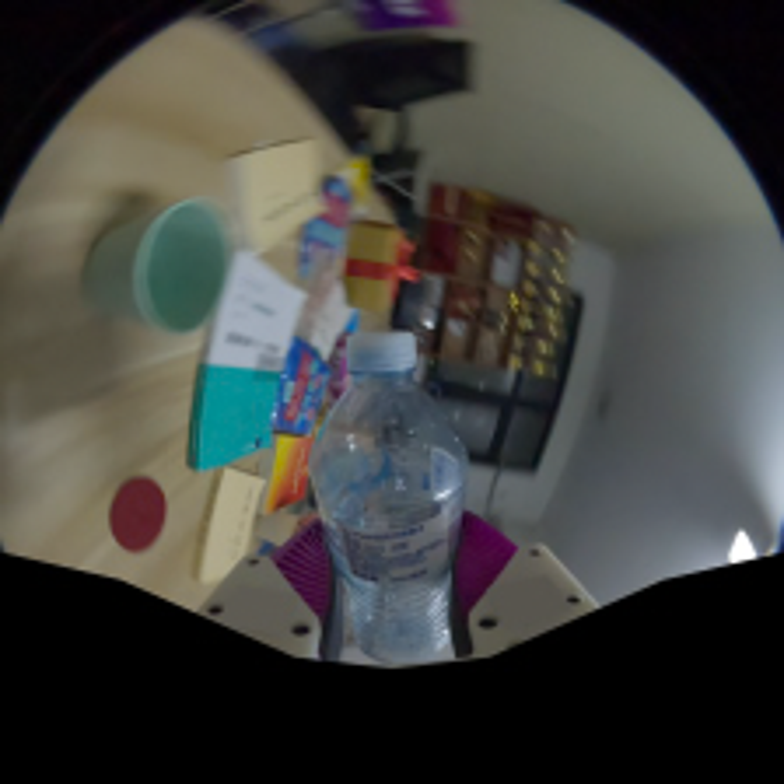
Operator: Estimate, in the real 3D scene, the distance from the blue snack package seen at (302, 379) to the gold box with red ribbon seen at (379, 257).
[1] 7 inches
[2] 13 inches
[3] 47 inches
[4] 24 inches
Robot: 2
